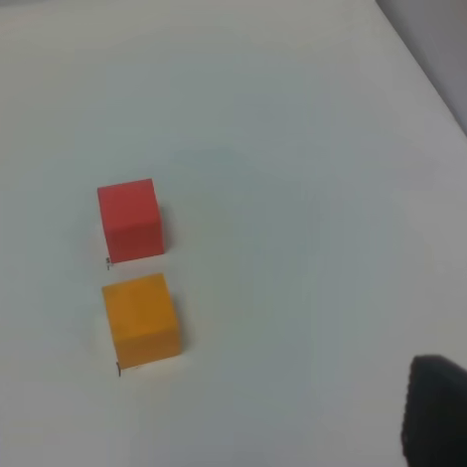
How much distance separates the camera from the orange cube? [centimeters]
37.3 cm
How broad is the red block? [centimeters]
4.0 cm
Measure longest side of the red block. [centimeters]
5.7 cm
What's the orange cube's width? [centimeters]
4.0 cm
